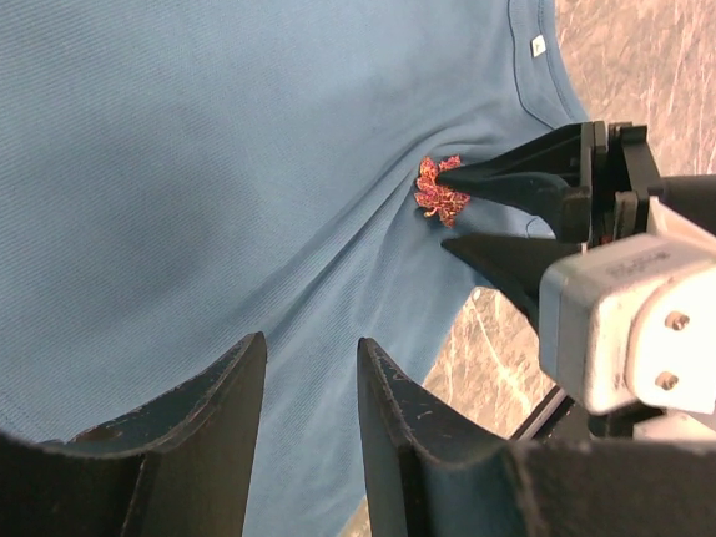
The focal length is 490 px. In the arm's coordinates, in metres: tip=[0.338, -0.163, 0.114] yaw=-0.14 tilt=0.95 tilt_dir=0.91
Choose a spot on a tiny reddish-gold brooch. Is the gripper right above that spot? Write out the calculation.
Tiny reddish-gold brooch: at (434, 197)
Where the gripper would land: (200, 307)
Gap right in the picture ≈ 0.144 m
Gap up in the picture ≈ 0.059 m
Picture right, in the arm's axes = (cos(yaw), sin(yaw)) = (cos(-0.14), sin(-0.14)) = (0.990, -0.140)
Picture up, in the arm's axes = (-sin(yaw), cos(yaw)) = (0.140, 0.990)
Move = gap right × picture right + gap up × picture up = 0.144 × (0.990, -0.140) + 0.059 × (0.140, 0.990) = (0.151, 0.038) m
New position = tip + move = (0.338, -0.163) + (0.151, 0.038) = (0.489, -0.125) m
Length of the move = √(0.151² + 0.038²) = 0.156 m
Lined up (within 0.02 m)? 0.156 ≥ 0.02, so no
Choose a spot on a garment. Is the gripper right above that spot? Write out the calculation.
Garment: at (174, 170)
Where the gripper would land: (200, 307)
Gap right in the picture ≈ -0.012 m
Gap up in the picture ≈ 0.062 m
Picture right, in the arm's axes = (cos(yaw), sin(yaw)) = (cos(-0.14), sin(-0.14)) = (0.990, -0.140)
Picture up, in the arm's axes = (-sin(yaw), cos(yaw)) = (0.140, 0.990)
Move = gap right × picture right + gap up × picture up = -0.012 × (0.990, -0.140) + 0.062 × (0.140, 0.990) = (-0.003, 0.063) m
New position = tip + move = (0.338, -0.163) + (-0.003, 0.063) = (0.335, -0.100) m
Length of the move = √((-0.003)² + 0.063²) = 0.063 m
Lined up (within 0.02 m)? 0.063 ≥ 0.02, so no
